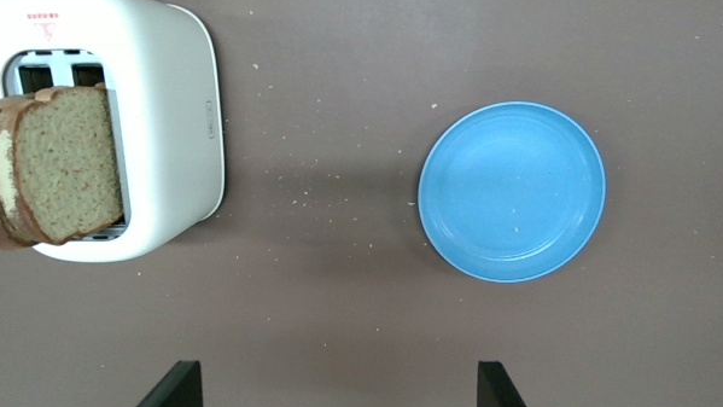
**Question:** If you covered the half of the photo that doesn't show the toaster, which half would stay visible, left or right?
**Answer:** left

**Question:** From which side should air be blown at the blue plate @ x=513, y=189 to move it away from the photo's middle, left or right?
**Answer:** left

